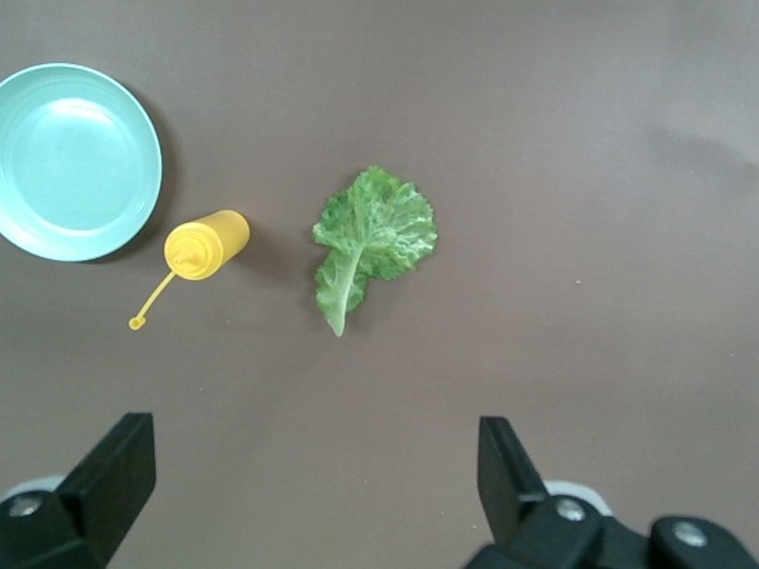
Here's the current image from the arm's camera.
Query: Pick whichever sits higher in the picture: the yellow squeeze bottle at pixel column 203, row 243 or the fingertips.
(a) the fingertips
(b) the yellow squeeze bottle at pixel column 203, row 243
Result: (b)
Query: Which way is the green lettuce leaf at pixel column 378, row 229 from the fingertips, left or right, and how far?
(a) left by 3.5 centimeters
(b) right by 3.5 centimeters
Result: (b)
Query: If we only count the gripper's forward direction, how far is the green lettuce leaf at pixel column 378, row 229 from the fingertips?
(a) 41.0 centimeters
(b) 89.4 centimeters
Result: (a)
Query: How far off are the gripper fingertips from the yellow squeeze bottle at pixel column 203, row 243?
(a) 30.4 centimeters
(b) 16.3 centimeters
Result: (a)
